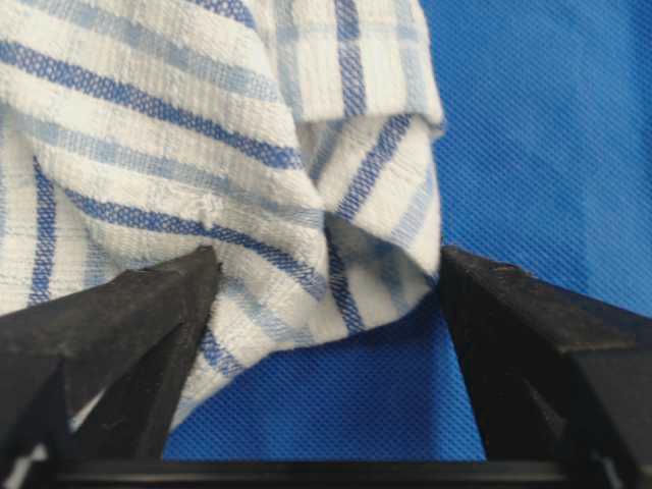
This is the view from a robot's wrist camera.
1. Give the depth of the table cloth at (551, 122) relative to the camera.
roughly 161 millimeters
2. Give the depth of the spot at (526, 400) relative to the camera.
roughly 124 millimeters
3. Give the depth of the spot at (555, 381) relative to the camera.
roughly 94 millimeters
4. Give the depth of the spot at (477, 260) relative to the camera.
roughly 145 millimeters
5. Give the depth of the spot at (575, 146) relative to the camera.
roughly 161 millimeters
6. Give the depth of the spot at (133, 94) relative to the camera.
roughly 140 millimeters
